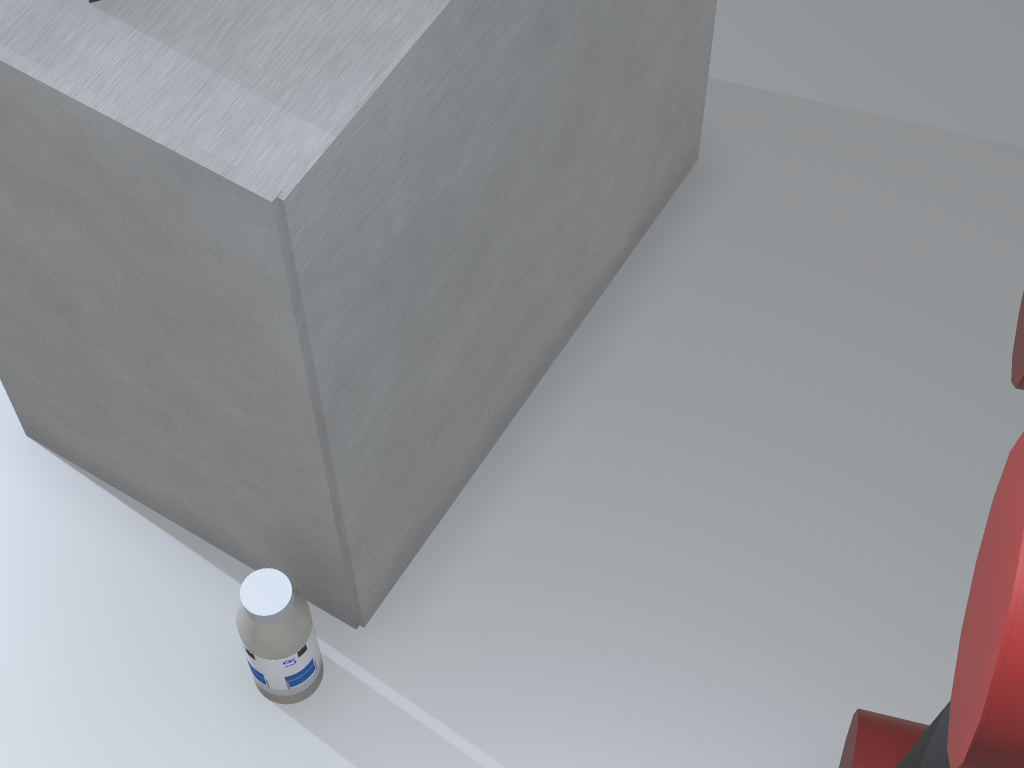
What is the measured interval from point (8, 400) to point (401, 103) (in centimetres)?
53.3

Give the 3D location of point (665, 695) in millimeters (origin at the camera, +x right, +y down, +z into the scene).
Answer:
(96, 194, 1216)

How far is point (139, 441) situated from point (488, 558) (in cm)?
23.8

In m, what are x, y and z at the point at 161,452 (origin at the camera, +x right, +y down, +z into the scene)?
(-0.213, 0.042, 1.184)

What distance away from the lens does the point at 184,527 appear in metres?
1.276

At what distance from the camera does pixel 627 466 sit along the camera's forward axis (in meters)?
1.298

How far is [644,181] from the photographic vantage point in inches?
52.32

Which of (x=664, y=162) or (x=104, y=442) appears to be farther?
(x=664, y=162)

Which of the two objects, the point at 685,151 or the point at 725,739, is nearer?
the point at 725,739

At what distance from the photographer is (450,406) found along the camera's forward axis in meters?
1.184

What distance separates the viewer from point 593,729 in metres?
1.205

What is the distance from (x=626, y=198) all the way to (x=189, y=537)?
0.367 meters

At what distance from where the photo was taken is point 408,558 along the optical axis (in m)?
1.256

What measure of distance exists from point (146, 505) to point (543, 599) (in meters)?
0.270

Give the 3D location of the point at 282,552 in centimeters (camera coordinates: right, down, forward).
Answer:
(-14.2, 10.4, 120.3)

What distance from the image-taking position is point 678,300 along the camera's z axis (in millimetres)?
1365

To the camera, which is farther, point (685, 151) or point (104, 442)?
point (685, 151)

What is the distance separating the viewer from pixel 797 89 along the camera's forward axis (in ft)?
4.788

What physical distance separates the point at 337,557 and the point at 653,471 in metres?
0.248

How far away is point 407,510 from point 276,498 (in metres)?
0.103

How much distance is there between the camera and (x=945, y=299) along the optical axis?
4.472ft
